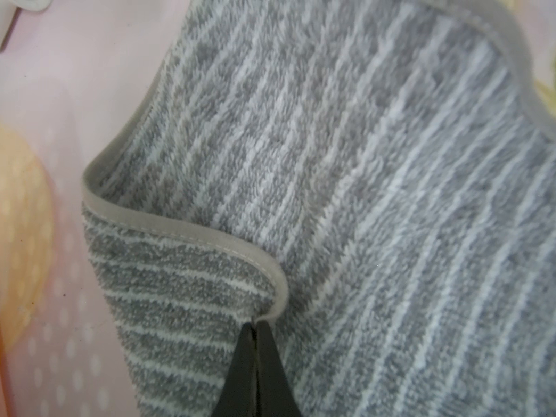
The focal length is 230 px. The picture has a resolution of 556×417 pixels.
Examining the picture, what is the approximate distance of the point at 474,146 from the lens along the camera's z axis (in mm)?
83

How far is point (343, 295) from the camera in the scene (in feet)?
0.307

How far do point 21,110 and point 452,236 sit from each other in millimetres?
221

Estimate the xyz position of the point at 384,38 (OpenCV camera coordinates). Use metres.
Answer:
(0.036, -0.054, 0.082)

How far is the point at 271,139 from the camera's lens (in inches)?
3.79

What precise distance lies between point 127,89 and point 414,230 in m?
0.148

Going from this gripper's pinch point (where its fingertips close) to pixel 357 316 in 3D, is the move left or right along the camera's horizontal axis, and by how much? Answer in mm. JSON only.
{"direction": "right", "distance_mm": 39}

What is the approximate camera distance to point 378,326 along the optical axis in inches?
3.60

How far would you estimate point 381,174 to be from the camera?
8.4 centimetres

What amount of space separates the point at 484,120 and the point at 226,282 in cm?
10.8

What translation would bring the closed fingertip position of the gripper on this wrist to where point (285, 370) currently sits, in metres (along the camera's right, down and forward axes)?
(0.012, 0.014, 0.002)

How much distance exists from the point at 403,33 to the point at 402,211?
0.182 feet

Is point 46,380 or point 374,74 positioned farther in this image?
point 46,380

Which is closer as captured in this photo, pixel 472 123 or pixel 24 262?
pixel 472 123

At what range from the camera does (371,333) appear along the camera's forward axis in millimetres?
92

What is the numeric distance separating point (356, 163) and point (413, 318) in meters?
0.055

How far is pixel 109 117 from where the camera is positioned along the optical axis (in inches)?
4.63

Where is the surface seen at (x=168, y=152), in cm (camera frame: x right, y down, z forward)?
(-5.3, -2.5, 10.7)

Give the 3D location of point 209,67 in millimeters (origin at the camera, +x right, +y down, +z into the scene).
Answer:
(-31, -60, 103)

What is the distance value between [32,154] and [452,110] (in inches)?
7.85

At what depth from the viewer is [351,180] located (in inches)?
3.39

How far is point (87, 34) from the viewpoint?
0.123 metres

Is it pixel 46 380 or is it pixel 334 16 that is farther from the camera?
pixel 46 380

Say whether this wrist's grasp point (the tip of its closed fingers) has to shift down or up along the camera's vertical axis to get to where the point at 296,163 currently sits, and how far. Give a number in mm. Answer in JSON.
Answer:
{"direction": "up", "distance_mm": 65}

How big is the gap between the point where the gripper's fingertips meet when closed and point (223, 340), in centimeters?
1.9
